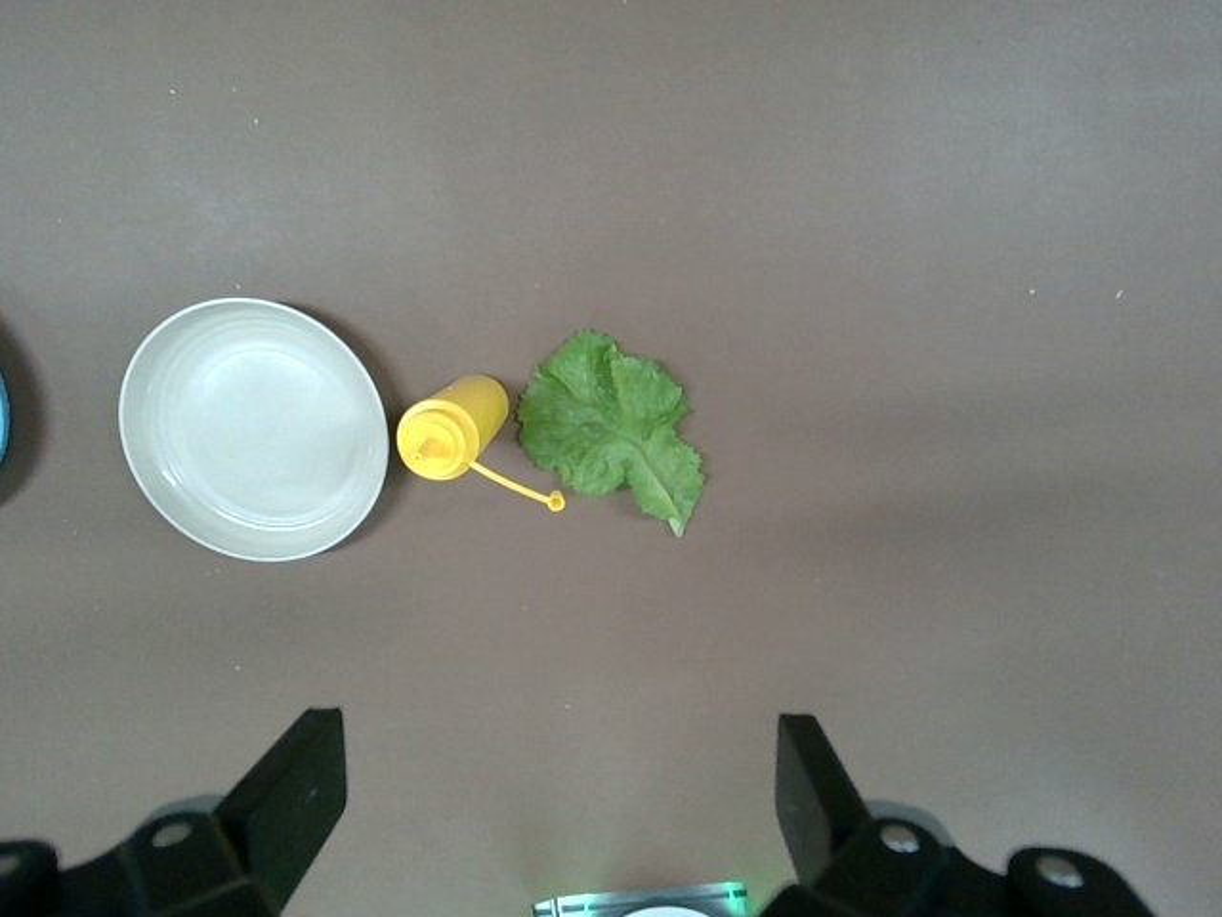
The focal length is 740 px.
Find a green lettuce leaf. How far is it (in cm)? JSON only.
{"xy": [600, 409], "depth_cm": 54.6}
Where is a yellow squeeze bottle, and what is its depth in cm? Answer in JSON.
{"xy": [447, 428], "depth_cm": 41.1}
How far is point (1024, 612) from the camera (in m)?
0.60
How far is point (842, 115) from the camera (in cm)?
50.6
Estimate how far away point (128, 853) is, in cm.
10.2
